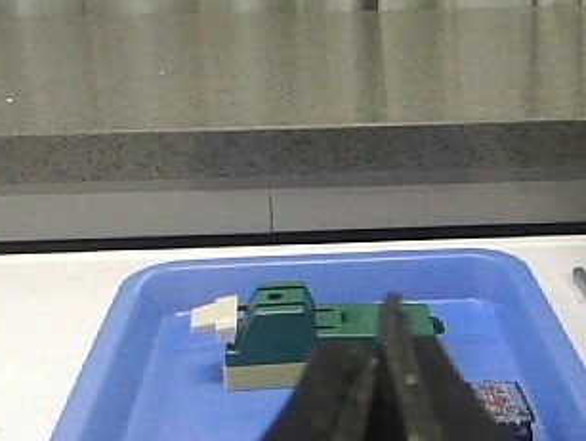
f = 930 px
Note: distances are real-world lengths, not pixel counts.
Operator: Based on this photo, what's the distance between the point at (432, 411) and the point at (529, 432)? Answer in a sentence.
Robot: The straight-line distance between the point at (432, 411) and the point at (529, 432) is 37.4 centimeters.
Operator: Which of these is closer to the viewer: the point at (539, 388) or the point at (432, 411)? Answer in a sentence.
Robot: Between the point at (539, 388) and the point at (432, 411), the one more in the foreground is the point at (432, 411).
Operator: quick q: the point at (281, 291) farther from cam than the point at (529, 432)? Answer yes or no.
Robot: yes
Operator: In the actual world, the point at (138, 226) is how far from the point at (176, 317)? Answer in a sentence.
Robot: The 3D distance between the point at (138, 226) and the point at (176, 317) comes to 14.7 centimeters.
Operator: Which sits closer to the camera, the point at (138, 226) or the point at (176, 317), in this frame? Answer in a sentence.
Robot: Of the point at (138, 226) and the point at (176, 317), nearest the camera position is the point at (176, 317).
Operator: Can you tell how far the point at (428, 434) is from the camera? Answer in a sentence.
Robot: The picture puts the point at (428, 434) at a depth of 8.8 centimeters.
